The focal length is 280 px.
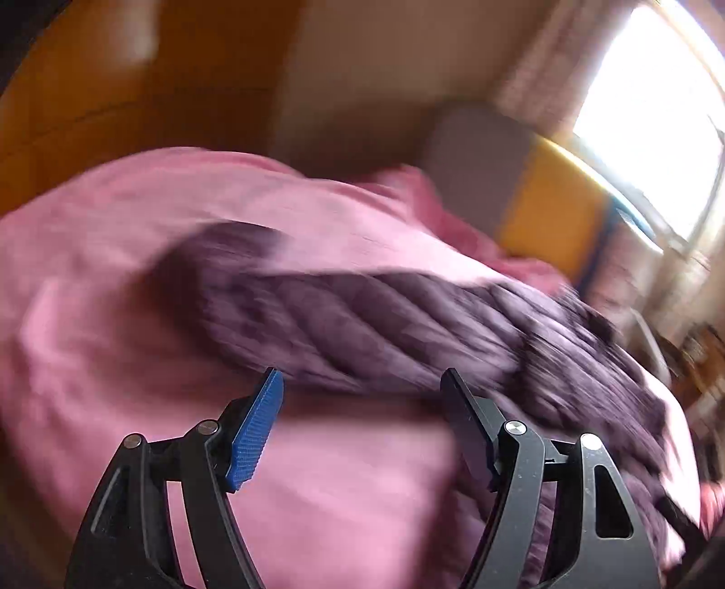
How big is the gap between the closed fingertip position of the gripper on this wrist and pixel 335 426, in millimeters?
73

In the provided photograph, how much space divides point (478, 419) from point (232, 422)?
8.0cm

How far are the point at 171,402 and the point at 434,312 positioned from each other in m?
0.235

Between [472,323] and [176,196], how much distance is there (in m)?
0.434

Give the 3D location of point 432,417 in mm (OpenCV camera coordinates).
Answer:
(55, 90, 206)

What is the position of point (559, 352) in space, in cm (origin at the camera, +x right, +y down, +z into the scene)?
(21.9, 5.3, 25.4)

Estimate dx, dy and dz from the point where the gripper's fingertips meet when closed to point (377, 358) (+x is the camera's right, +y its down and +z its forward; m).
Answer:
(0.011, 0.006, 0.080)

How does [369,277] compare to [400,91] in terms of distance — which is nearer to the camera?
[369,277]

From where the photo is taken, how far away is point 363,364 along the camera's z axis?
204mm

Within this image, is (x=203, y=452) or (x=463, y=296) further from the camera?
(x=463, y=296)

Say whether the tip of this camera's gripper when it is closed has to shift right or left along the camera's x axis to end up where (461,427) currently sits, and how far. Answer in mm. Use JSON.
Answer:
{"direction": "right", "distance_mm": 36}

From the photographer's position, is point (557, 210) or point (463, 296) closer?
point (463, 296)

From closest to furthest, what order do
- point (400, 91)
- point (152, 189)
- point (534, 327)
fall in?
1. point (534, 327)
2. point (152, 189)
3. point (400, 91)

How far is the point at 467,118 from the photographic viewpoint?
77.3 centimetres

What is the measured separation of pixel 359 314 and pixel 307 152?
1.208 m

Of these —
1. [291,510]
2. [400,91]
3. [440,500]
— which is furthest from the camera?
[400,91]

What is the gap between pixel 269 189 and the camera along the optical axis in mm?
410

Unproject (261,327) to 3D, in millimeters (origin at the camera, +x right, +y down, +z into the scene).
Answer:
(-79, 18, 209)

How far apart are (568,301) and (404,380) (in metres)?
0.352

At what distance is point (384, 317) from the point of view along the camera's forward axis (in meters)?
0.244

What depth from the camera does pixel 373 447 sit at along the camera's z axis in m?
0.176

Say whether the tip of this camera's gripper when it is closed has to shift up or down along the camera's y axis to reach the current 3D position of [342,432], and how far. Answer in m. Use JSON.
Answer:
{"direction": "down", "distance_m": 0.053}

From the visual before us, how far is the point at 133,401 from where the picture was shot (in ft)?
0.452

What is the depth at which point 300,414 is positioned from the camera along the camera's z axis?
181 millimetres

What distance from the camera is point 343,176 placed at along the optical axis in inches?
46.87

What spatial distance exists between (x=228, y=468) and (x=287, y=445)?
0.111 meters

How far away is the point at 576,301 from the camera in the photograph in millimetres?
387
